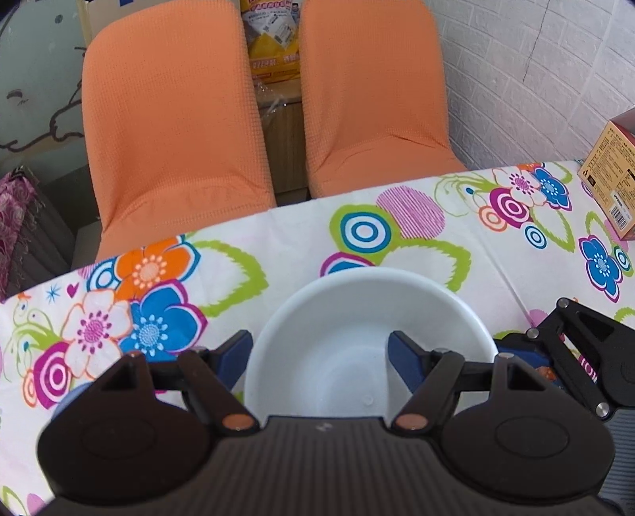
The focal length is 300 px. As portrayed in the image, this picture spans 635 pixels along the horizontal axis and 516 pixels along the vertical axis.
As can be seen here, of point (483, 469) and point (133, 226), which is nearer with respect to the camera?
point (483, 469)

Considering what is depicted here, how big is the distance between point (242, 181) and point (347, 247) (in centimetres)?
42.4

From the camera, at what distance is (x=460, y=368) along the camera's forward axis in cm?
8.6

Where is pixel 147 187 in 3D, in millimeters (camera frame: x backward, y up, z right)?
(-530, 165, -384)

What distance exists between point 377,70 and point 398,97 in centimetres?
8.6

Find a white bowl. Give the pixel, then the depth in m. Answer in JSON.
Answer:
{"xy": [357, 337], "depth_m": 0.159}

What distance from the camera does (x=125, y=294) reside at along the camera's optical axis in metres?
0.175

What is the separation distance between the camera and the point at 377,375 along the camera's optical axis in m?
0.160

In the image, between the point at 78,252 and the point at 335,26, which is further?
the point at 78,252

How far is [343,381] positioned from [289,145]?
0.811 metres

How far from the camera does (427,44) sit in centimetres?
53.3

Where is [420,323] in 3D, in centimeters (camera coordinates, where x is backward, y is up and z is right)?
(-14.5, -3.0, 4.8)

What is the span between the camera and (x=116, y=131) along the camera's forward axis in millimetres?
423

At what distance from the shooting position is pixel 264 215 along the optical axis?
21.9 cm

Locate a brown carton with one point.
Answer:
(611, 175)

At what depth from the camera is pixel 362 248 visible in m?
0.208

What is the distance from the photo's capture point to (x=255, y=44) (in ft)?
2.201

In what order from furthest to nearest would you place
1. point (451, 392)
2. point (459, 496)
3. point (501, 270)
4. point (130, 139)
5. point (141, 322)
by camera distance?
1. point (130, 139)
2. point (501, 270)
3. point (141, 322)
4. point (451, 392)
5. point (459, 496)

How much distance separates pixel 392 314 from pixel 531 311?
0.130 m
